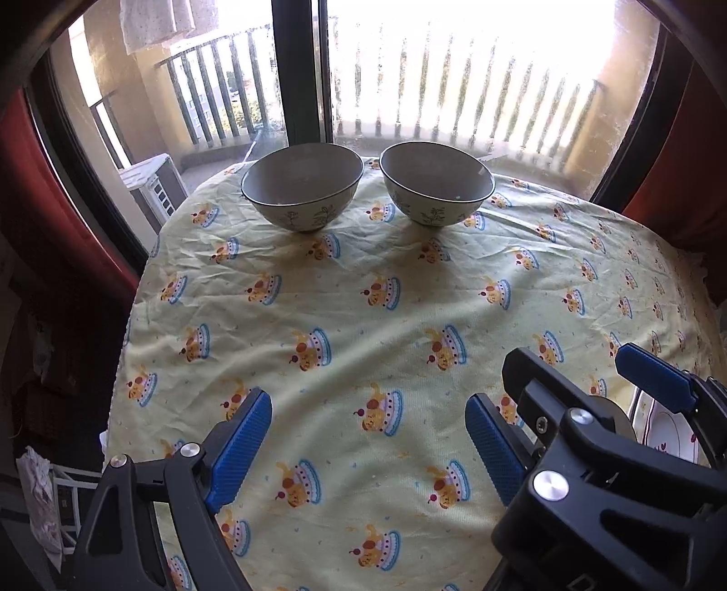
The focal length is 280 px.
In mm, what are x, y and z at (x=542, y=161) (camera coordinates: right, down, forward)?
(1441, -1274, 1682)

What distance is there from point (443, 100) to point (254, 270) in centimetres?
195.8

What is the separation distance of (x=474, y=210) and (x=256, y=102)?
2.137m

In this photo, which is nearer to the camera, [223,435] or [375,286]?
[223,435]

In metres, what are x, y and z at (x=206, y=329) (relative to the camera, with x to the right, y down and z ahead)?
(-0.155, 0.011, 0.241)

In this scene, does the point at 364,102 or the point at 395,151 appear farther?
the point at 364,102

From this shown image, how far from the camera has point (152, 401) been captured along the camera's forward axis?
20.0 centimetres

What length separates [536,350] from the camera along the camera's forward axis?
0.239m

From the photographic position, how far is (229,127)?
1.646m

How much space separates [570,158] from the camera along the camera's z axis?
1571 mm

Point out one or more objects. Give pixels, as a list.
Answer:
- plain bowl (622, 420)
- stacked plates (668, 436)

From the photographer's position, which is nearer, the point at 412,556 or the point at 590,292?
the point at 412,556

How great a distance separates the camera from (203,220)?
0.309 meters

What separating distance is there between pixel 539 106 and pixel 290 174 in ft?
7.068

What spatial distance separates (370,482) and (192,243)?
1.069 feet

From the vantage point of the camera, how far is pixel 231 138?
1725 mm

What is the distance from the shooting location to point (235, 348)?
0.233 m

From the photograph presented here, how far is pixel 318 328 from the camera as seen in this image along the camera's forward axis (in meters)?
0.245
